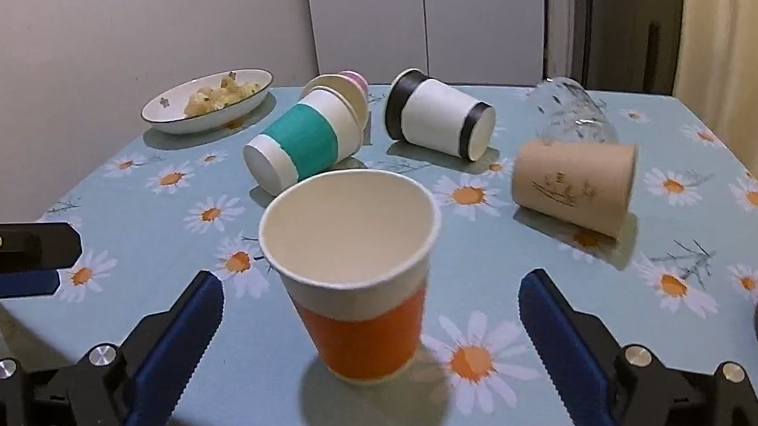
Determine whether the black-banded cup near (x=440, y=121) is wider than 20 centimeters. Yes or no? Answer: no
So how long's the black-banded cup near (x=440, y=121) (cm)? Just the number. Answer: 10.5
Compare the depth of the beige cup near (x=574, y=184) and the black-banded cup near (x=440, y=121). Which is farther? Answer: black-banded cup
I'd like to know which is nearer the camera: the teal-banded cup near (x=303, y=143) or the daisy tablecloth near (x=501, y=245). Answer: daisy tablecloth
